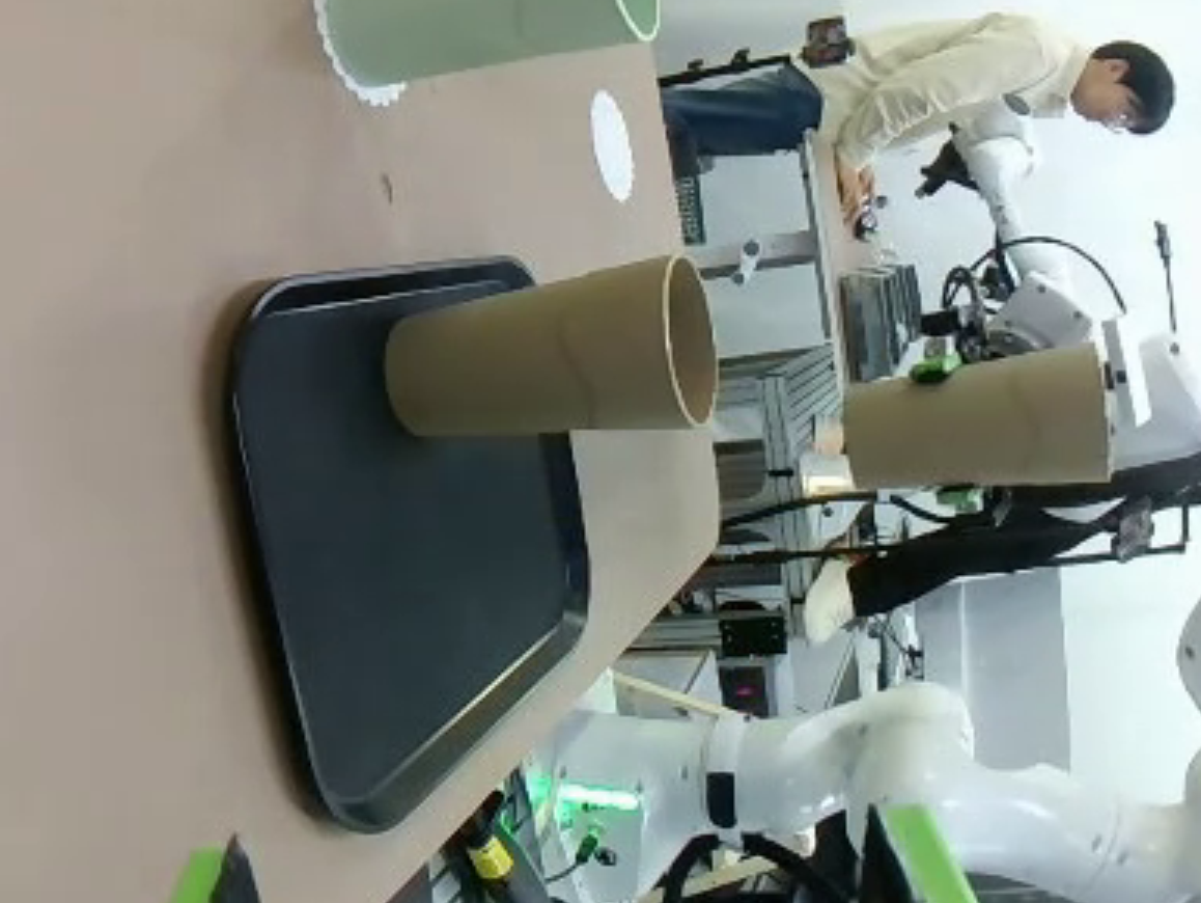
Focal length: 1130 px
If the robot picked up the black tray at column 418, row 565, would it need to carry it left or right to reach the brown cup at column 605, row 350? right
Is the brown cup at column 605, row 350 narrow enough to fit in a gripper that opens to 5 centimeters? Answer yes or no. no
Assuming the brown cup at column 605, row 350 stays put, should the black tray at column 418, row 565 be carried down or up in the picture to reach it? up
